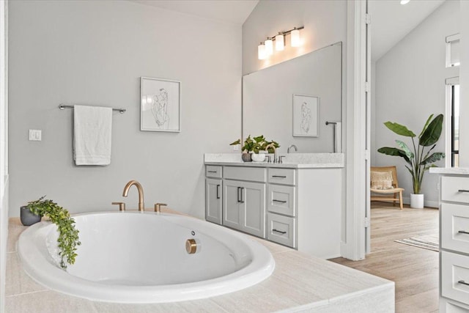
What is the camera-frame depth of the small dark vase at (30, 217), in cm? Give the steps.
Edge pixels: (19, 216), (41, 217)
True size across the line of sight ≈ 14.0 cm
Size in the image = √((41 − 19)² + (217 − 216)²) = 22 px
Focal length ≈ 390 px
Depth = focal length × true size ÷ size in the image = 390 × 14.0 ÷ 22 = 248.2 cm
